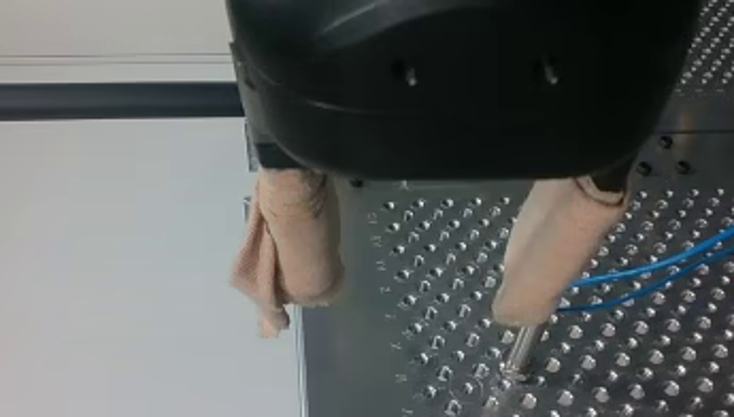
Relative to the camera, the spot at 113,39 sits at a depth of 168.6 cm.
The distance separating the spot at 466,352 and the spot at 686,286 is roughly 15.3 cm.
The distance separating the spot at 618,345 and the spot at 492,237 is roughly 10.2 cm.
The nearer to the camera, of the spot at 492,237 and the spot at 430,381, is the spot at 430,381.
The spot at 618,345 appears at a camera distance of 35.8 cm.
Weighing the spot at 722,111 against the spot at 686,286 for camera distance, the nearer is the spot at 686,286.
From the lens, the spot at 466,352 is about 35.0 cm away.
